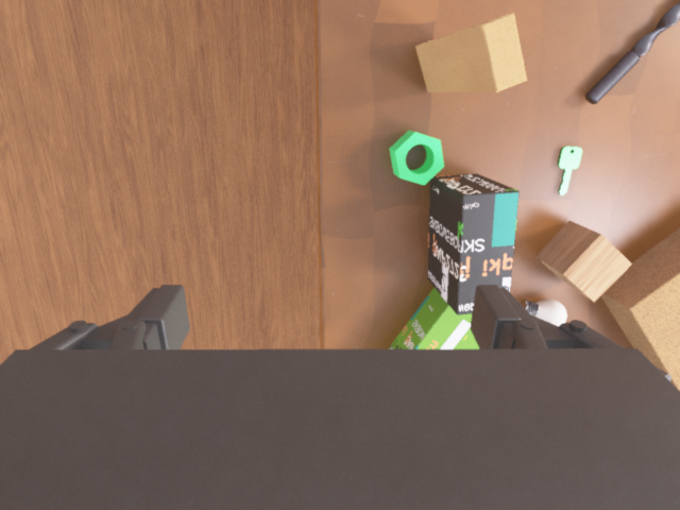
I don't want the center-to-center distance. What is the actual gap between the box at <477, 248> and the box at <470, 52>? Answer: 0.071 m
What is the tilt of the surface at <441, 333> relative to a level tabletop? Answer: 0°
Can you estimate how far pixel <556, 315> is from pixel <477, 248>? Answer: 0.148 m
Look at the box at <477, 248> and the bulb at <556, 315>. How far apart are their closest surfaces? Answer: 0.056 m
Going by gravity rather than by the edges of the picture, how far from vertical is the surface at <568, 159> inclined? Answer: 90°
